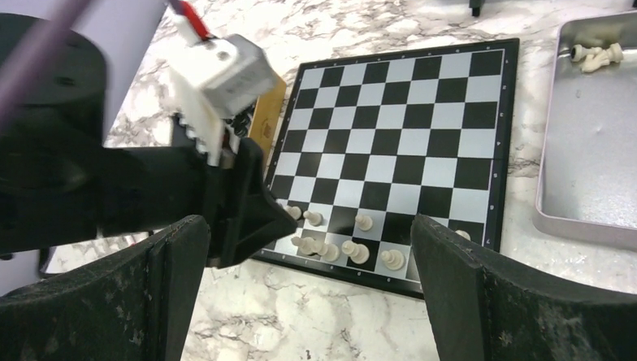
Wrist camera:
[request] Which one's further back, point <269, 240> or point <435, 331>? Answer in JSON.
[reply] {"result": "point <269, 240>"}
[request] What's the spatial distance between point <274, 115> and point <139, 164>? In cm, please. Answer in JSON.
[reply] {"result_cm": 31.1}
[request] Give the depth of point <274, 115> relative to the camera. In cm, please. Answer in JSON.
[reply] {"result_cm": 50.6}
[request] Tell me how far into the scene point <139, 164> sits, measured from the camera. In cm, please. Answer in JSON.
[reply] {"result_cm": 21.0}
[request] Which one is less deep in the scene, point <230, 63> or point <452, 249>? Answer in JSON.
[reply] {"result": "point <452, 249>"}
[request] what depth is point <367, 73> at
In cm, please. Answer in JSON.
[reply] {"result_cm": 44.7}
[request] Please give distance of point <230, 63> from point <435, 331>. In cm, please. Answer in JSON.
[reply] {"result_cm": 16.2}
